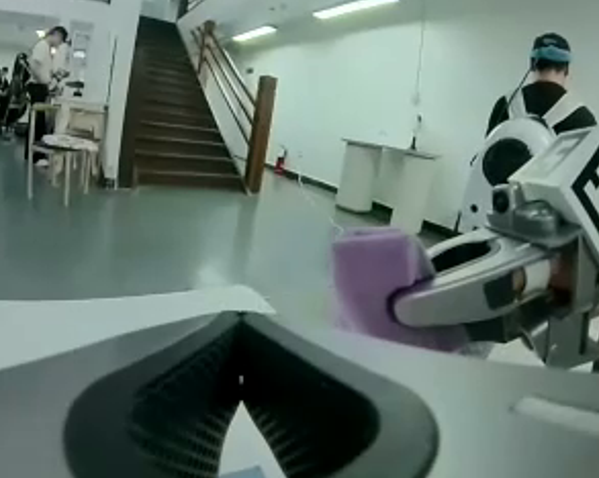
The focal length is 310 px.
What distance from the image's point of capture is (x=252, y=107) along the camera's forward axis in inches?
129.19

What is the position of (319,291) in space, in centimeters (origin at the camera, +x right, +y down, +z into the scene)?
(10.7, 26.9, 165.2)

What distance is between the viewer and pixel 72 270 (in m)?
1.241

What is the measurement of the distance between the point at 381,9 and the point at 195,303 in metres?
3.600

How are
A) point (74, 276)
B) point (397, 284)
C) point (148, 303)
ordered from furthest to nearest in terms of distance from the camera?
point (74, 276) → point (148, 303) → point (397, 284)

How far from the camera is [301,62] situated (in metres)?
3.635

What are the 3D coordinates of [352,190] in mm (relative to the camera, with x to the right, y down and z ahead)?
(554, -481, 3201)

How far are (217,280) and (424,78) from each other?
8.788 ft

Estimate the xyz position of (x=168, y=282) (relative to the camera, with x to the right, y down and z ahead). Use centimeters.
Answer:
(-60.3, 22.7, 139.8)

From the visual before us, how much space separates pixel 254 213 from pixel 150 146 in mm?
1316

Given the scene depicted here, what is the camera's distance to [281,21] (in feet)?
11.834

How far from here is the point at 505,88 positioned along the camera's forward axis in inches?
89.83

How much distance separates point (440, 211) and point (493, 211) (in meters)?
2.913

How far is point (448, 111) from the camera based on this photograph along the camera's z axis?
265.5 cm

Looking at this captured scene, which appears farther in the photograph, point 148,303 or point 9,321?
point 148,303

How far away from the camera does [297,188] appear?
361.1cm

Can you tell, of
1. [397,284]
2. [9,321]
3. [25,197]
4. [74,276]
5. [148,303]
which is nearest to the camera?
[397,284]

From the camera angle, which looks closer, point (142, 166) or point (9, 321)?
point (9, 321)

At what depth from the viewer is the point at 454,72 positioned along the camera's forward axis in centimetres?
252.6

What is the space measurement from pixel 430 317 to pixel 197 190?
2822 mm

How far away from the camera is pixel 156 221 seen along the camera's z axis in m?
1.950

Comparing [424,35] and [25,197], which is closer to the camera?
[25,197]

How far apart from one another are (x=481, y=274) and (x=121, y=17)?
3.121 m
